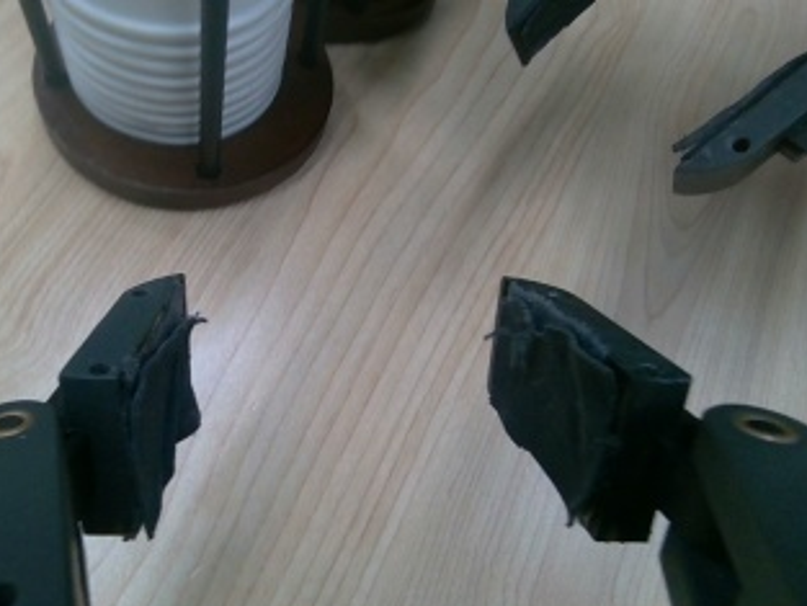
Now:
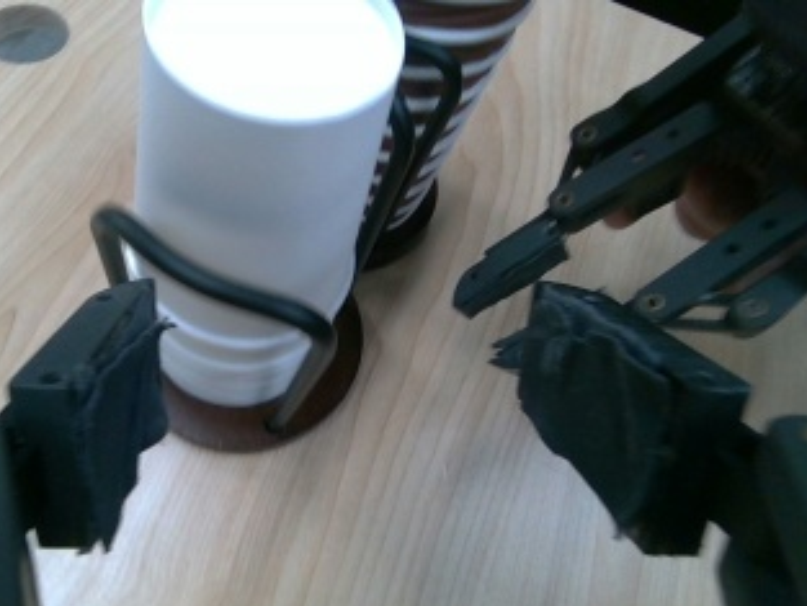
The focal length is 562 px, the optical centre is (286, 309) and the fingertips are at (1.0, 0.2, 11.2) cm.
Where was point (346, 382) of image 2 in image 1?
[305, 142]
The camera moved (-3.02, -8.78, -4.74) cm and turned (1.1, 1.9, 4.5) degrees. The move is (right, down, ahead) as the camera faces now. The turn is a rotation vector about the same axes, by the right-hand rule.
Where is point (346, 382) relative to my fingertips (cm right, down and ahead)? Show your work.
In image 1: (305, 142)
Lens distortion: small
With the camera's turn undone = (305, 142) rotated by (-1.1, -1.9, -4.5) degrees = (274, 153)
Shift in y = 153 - 382 = -229 px
Pixels from centre = 153 - 309 = -156 px
Depth = (focal length * move down - pixels from centre * move ahead) / shift = (562 * (-8.78) - (-156) * (-4.74)) / (-229) = (-4934.36 - 739.44) / (-229) = -5673.8 / (-229) = 24.8 cm
Right of the camera = (x - centre x) * depth / focal length = (346 - 286) * 24.8 / 562 = 2.6 cm
Down from the camera = (y - centre y) * depth / focal length = (382 - 309) * 24.8 / 562 = 3.2 cm
Offset = (right, down, depth) - fingertips = (2.6, 3.2, 24.8) - (1.0, 0.2, 11.2) = (1.6, 3.0, 13.6) cm
If I closed now, would that point be between the fingertips? no
